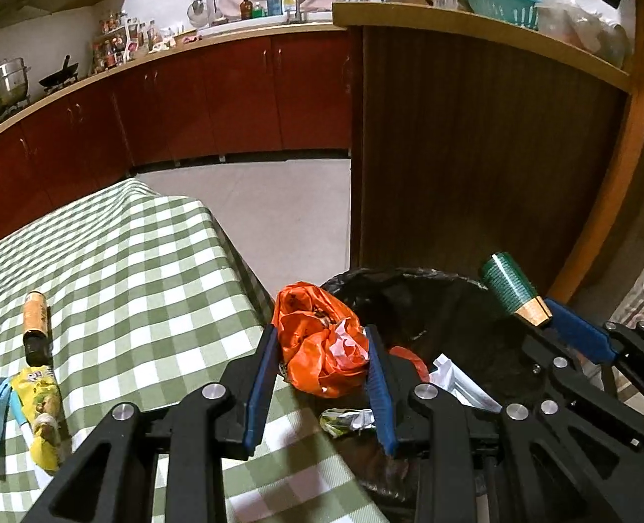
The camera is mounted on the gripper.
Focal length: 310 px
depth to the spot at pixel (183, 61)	124 cm
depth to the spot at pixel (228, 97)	140 cm
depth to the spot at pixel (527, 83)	35 cm
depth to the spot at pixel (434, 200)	54 cm
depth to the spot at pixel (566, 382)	8 cm
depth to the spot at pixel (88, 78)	108 cm
